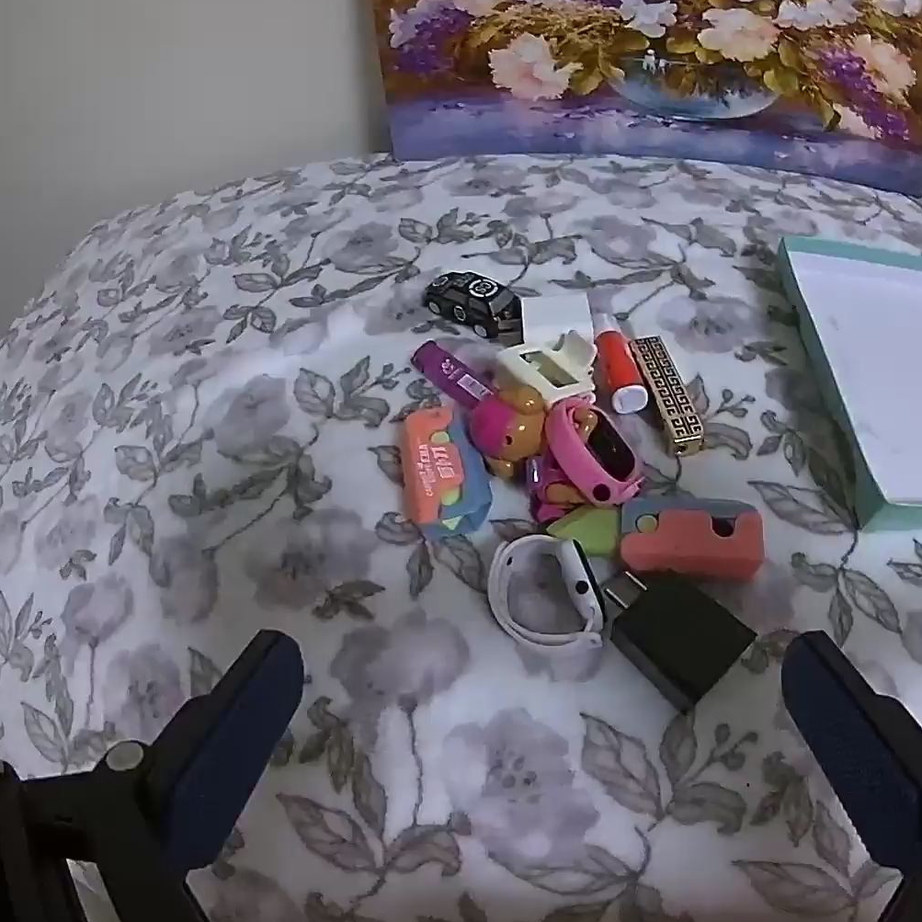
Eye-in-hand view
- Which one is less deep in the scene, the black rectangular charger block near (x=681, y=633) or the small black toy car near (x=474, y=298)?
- The black rectangular charger block
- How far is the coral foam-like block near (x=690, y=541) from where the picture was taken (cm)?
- 25.5 cm
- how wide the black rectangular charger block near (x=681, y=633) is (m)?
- 0.043 m
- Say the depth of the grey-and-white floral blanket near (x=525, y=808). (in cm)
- 21.0 cm
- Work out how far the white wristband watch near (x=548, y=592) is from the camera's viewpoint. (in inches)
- 10.5 in
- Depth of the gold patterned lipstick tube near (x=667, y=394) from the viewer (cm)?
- 31.0 cm
